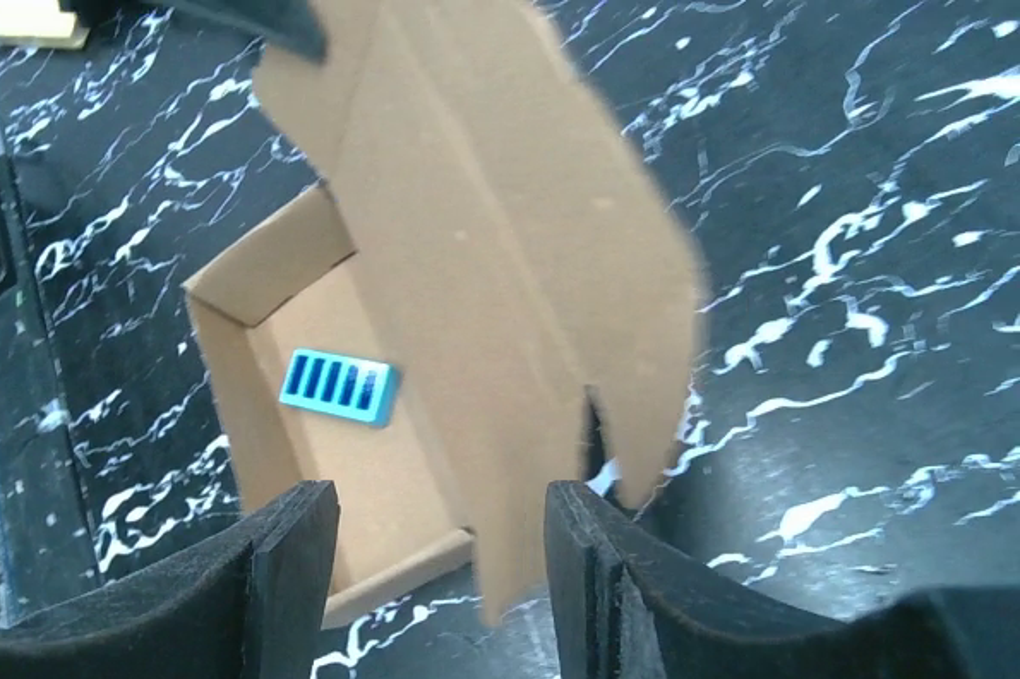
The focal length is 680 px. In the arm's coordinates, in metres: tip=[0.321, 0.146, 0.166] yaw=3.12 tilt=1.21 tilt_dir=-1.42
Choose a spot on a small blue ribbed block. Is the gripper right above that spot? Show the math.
Small blue ribbed block: pixel (328, 384)
Where the gripper would land: (585, 554)
Error right in the image ~ -0.122 m
Error up in the image ~ 0.086 m
Image right, in the arm's axes = (cos(yaw), sin(yaw)) = (cos(3.12), sin(3.12)) = (-1.000, 0.022)
Image up, in the arm's axes = (-sin(yaw), cos(yaw)) = (-0.022, -1.000)
Move = error right * image right + error up * image up = -0.122 * (-1.000, 0.022) + 0.086 * (-0.022, -1.000) = (0.120, -0.089) m
Target = tip + move = (0.321, 0.146) + (0.120, -0.089) = (0.441, 0.057) m
Distance to move = sqrt(0.120**2 + (-0.089)**2) = 0.149 m
Lined up (within 0.02 m)? 0.149 >= 0.02, so no
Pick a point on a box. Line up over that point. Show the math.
Box: pixel (489, 244)
Where the gripper would land: (585, 554)
Error right in the image ~ 0.002 m
Error up in the image ~ 0.079 m
Image right, in the arm's axes = (cos(yaw), sin(yaw)) = (cos(3.12), sin(3.12)) = (-1.000, 0.022)
Image up, in the arm's axes = (-sin(yaw), cos(yaw)) = (-0.022, -1.000)
Move = error right * image right + error up * image up = 0.002 * (-1.000, 0.022) + 0.079 * (-0.022, -1.000) = (-0.004, -0.079) m
Target = tip + move = (0.321, 0.146) + (-0.004, -0.079) = (0.317, 0.067) m
Distance to move = sqrt((-0.004)**2 + (-0.079)**2) = 0.079 m
Lined up before moving (within 0.02 m)? 0.079 >= 0.02, so no
